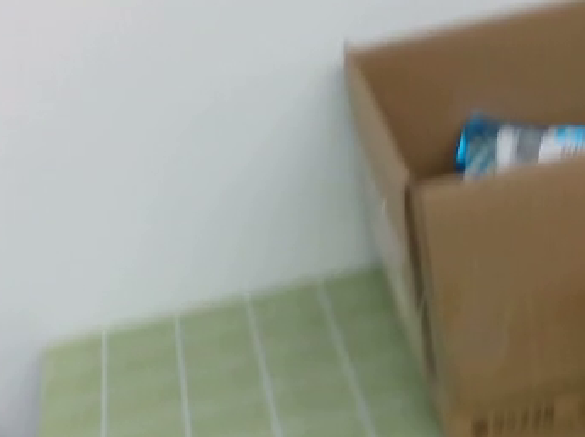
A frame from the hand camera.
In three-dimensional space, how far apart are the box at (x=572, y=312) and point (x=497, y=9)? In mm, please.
~237 mm

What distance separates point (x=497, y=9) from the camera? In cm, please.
~62 cm

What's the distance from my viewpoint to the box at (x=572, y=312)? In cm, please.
~45 cm

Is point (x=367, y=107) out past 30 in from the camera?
Nope

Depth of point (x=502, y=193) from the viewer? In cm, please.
~42 cm

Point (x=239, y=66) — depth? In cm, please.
~62 cm

